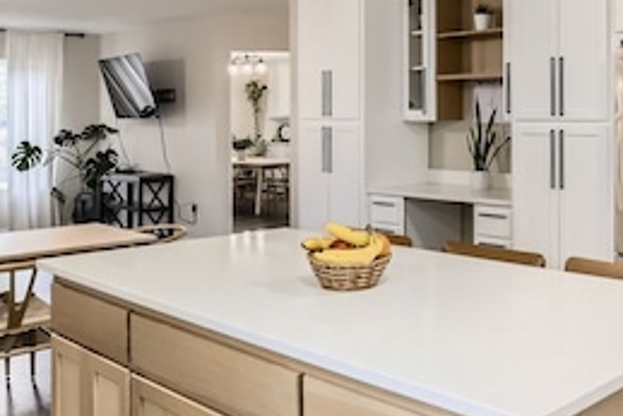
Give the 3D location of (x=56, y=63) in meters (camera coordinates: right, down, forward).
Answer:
(-2.89, -1.76, 9.80)

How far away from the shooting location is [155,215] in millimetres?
9072

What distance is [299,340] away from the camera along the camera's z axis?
174 centimetres

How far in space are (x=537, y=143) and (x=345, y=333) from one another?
8.54 ft

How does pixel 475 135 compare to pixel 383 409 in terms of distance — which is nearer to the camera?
pixel 383 409

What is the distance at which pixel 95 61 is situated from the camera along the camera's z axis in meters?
10.1

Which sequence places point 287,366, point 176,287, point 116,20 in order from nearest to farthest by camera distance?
point 287,366 < point 176,287 < point 116,20

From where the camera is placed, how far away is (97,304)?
2.55 m

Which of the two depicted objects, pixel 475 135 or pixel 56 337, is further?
pixel 475 135

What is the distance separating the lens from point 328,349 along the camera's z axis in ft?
5.44

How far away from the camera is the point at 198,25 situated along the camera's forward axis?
27.4 ft

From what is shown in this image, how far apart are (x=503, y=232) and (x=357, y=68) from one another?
61.2 inches

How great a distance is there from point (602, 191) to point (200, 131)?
546cm

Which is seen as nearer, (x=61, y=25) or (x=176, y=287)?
(x=176, y=287)

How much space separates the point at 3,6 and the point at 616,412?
291 inches

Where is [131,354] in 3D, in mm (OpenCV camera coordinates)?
(-477, 403, 2375)

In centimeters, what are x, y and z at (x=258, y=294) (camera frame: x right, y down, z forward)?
(-13, 23, 223)

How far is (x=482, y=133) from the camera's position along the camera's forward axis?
198 inches

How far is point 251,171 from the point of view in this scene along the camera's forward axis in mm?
11122

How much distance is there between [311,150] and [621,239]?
252 cm

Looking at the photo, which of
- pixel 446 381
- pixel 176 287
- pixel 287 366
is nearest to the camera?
pixel 446 381

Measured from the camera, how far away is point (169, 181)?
8923 mm

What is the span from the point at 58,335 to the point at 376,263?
46.4 inches
